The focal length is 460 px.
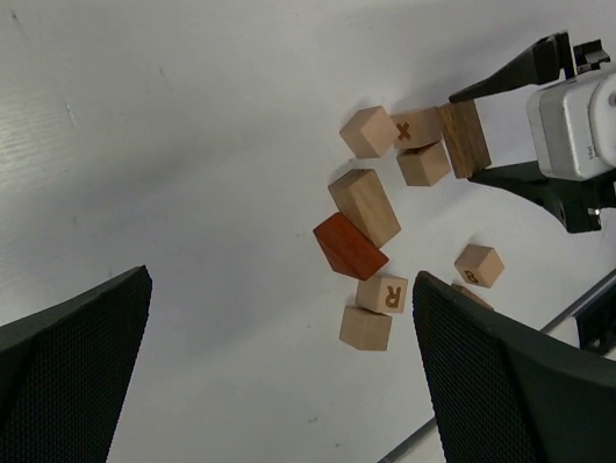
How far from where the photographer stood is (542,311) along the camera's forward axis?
0.552 meters

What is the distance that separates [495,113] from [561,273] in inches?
9.11

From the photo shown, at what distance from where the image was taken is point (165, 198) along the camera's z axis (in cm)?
30.7

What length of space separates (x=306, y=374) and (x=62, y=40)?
300mm

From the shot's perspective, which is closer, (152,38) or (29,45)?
(29,45)

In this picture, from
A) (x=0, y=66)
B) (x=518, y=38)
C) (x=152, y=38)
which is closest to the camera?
(x=0, y=66)

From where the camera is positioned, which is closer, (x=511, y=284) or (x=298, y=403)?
(x=298, y=403)

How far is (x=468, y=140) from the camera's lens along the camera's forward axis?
1.163ft

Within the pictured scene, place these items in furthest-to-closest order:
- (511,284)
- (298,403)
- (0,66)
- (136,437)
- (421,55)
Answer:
(511,284) → (421,55) → (298,403) → (136,437) → (0,66)

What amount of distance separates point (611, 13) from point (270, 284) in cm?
55.1

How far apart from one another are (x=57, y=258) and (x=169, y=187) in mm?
82

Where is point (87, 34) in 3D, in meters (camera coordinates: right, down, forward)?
(-0.135, -0.121, 0.271)

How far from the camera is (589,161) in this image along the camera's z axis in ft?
0.637

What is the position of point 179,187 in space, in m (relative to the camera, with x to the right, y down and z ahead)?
(-0.089, -0.030, 0.311)

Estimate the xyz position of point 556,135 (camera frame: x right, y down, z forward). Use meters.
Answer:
(0.108, -0.042, 0.198)

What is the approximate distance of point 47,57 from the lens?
0.261 metres

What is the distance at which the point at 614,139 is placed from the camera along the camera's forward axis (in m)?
0.190

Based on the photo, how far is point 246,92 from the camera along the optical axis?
328mm

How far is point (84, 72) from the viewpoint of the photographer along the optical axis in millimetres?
272

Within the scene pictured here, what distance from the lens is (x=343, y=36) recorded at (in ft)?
1.199

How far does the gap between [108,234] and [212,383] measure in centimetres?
13.5

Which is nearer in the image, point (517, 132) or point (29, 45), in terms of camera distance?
point (29, 45)

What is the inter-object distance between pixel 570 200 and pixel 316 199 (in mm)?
179
